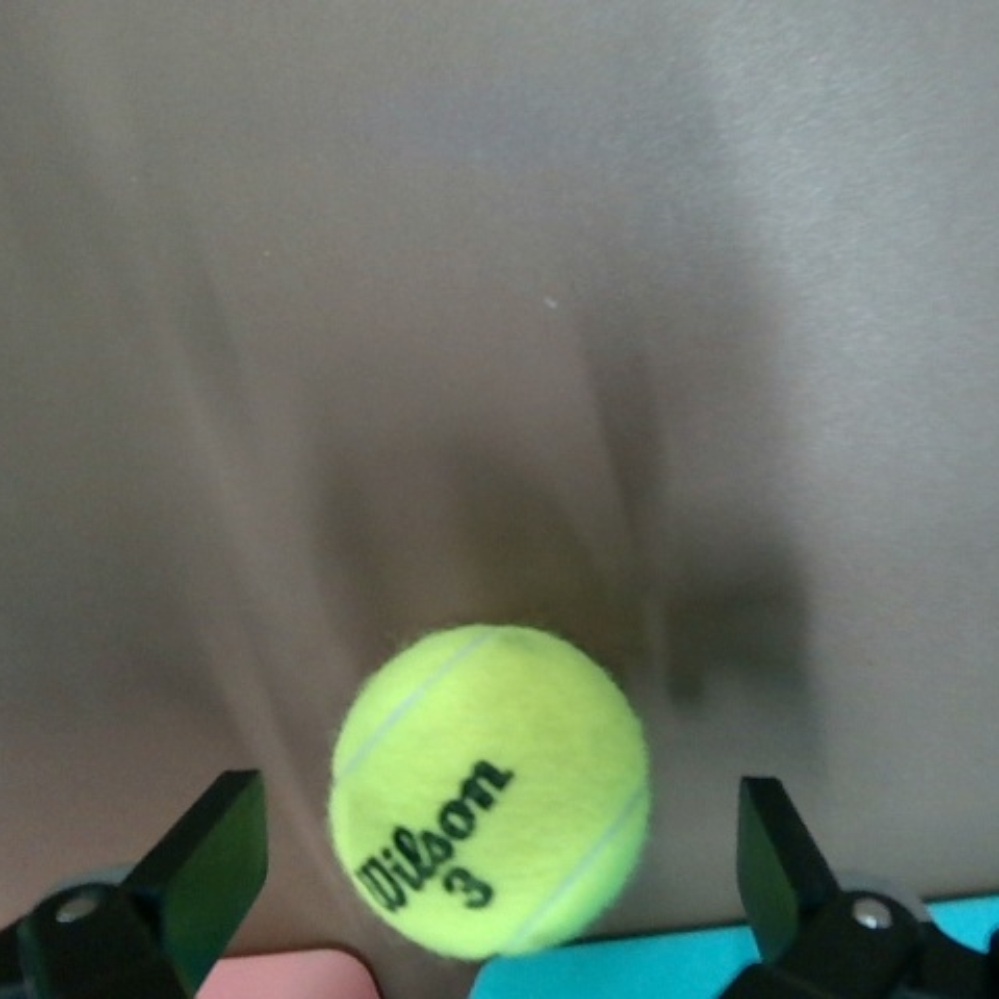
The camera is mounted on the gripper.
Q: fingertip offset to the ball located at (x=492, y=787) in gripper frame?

2 millimetres to the left, 13 millimetres up, 23 millimetres back

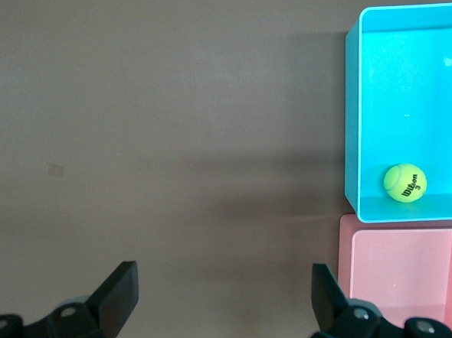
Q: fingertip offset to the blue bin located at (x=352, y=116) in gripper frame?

184 millimetres to the right, 98 millimetres up, 324 millimetres forward

